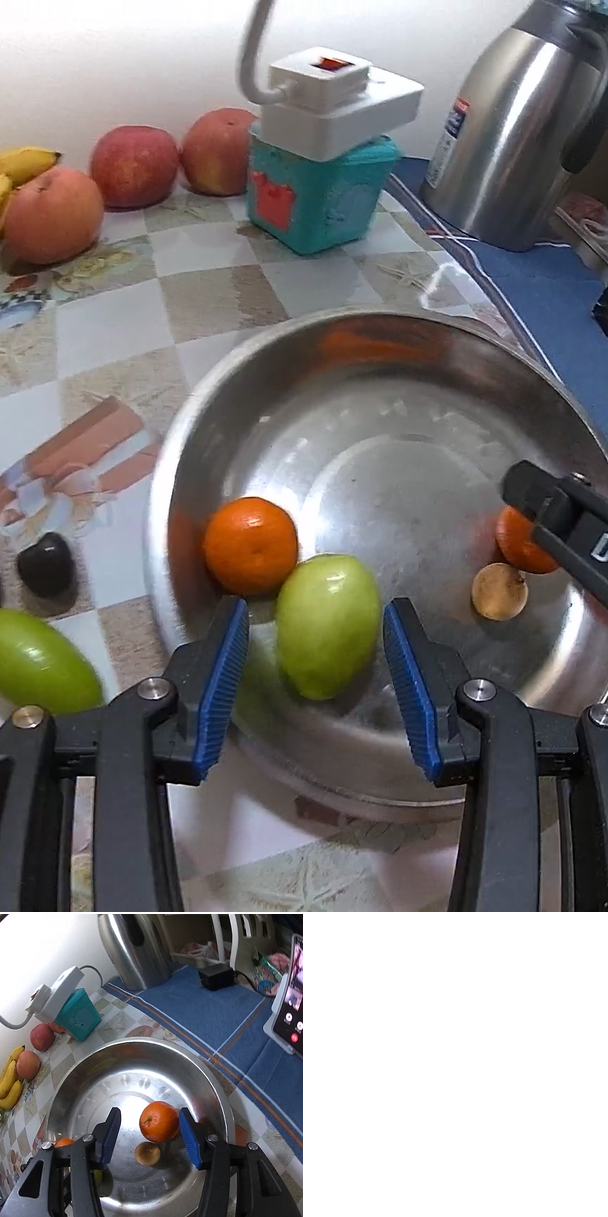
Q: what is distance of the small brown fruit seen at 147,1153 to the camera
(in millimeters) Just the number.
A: 113
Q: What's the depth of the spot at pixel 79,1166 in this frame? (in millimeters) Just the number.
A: 47
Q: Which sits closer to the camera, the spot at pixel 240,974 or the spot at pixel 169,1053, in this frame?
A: spot at pixel 169,1053
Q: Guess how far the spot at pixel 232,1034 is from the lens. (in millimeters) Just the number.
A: 172
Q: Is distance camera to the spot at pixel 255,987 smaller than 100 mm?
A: nope
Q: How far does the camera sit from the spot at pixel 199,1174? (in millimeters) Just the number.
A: 100
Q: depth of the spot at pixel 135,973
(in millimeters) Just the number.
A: 264
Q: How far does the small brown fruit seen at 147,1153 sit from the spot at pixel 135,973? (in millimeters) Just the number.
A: 322
